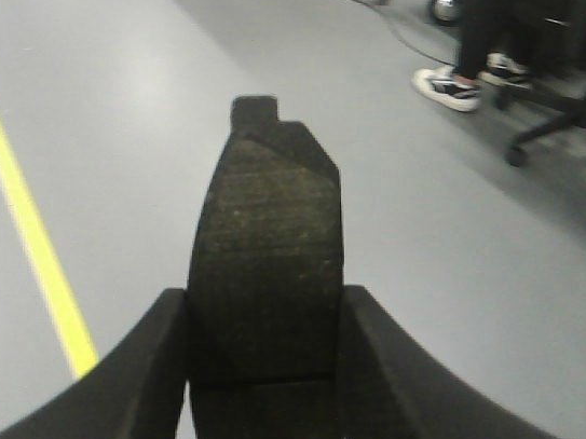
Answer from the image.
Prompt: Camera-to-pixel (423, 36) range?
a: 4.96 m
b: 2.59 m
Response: b: 2.59 m

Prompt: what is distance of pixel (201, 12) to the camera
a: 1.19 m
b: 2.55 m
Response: b: 2.55 m

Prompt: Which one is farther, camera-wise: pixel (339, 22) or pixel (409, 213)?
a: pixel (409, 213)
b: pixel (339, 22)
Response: b: pixel (339, 22)

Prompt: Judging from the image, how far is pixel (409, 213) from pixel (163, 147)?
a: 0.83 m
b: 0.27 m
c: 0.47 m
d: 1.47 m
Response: a: 0.83 m

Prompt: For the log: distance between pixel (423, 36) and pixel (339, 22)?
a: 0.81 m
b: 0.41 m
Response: b: 0.41 m

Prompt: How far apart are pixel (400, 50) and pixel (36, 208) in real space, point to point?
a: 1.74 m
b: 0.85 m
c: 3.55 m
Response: a: 1.74 m

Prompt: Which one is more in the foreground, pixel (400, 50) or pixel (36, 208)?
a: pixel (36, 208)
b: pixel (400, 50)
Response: a: pixel (36, 208)

